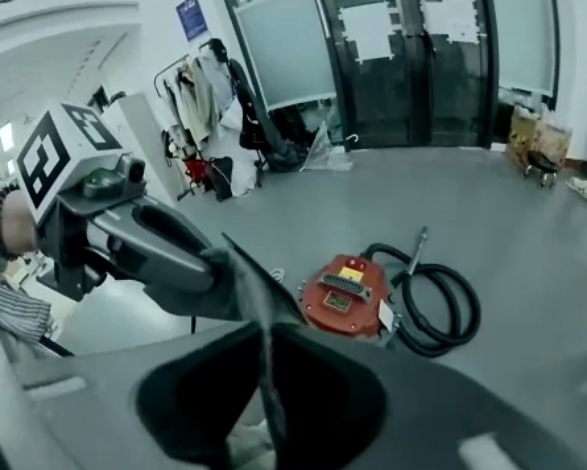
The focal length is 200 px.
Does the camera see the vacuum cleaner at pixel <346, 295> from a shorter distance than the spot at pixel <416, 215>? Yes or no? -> yes
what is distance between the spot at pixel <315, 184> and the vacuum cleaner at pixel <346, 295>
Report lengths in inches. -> 58.5 inches
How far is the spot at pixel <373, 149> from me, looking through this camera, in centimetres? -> 218.4 centimetres
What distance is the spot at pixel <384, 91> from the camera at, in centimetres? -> 174.0 centimetres
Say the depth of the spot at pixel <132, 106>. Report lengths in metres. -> 1.785 metres
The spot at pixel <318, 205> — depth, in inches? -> 62.4 inches
